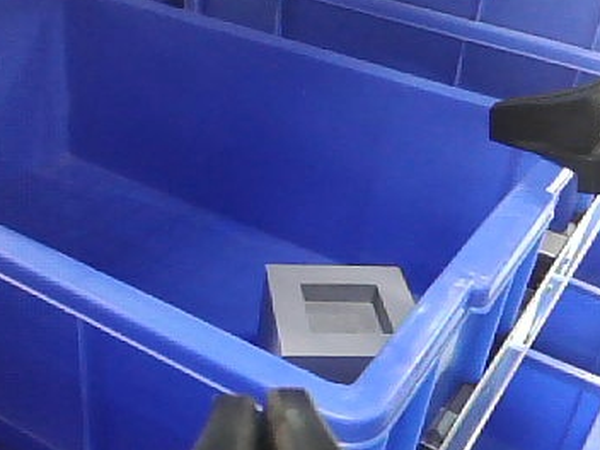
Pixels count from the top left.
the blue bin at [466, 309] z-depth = 39.3 cm
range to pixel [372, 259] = 68.4 cm
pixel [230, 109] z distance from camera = 69.6 cm
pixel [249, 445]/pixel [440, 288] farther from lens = Pixel [440, 288]
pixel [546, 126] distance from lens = 50.9 cm
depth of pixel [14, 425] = 46.0 cm
